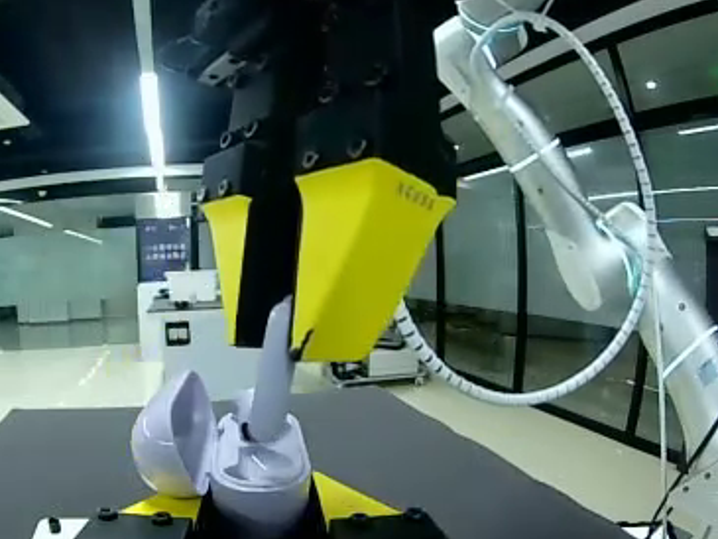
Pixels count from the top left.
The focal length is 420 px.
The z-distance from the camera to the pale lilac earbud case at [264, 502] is 82 mm.
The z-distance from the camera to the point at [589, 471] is 1629 mm.
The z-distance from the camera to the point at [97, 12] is 1932 mm.
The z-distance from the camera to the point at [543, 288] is 2770 mm.
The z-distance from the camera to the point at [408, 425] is 563 mm.
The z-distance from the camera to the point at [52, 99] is 2706 mm.
